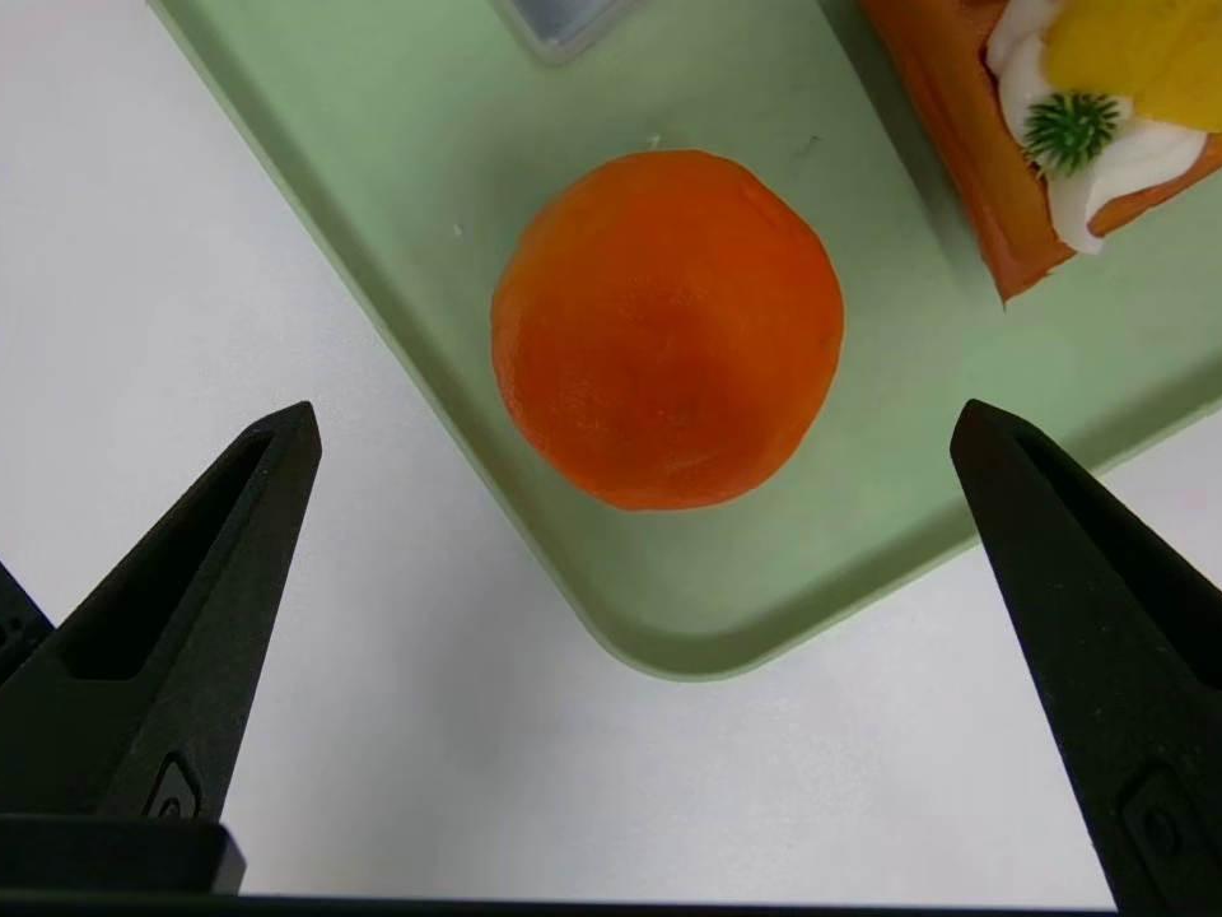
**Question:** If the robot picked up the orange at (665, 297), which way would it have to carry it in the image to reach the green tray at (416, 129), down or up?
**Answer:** Up.

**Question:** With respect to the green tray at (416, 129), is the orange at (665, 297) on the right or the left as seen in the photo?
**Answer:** Right.

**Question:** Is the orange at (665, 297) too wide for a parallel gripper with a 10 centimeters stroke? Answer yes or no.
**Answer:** No.

